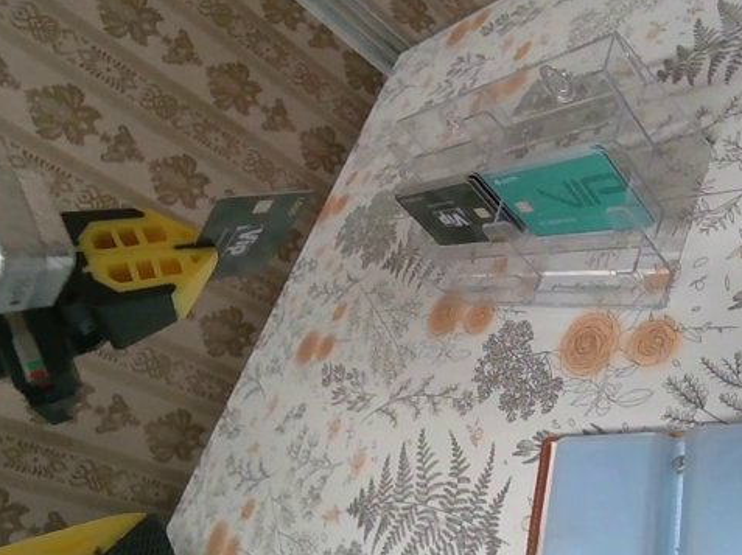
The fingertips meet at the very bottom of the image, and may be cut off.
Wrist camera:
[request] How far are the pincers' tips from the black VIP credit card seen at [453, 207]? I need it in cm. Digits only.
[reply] 32.7
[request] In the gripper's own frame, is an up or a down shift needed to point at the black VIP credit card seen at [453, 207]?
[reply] down
